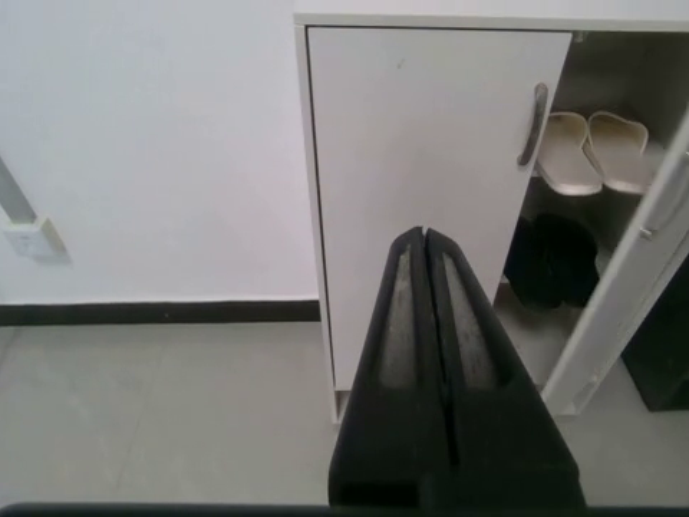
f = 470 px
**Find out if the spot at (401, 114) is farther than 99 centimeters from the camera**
No.

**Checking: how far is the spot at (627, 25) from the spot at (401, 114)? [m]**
My estimate is 0.224 meters.

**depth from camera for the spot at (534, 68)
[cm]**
Depth: 44.2 centimeters.

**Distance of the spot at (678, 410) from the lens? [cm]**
95.6 centimeters, roughly.

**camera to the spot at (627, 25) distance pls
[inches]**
Around 16.4 inches.

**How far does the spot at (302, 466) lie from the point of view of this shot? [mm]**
Its depth is about 903 millimeters.

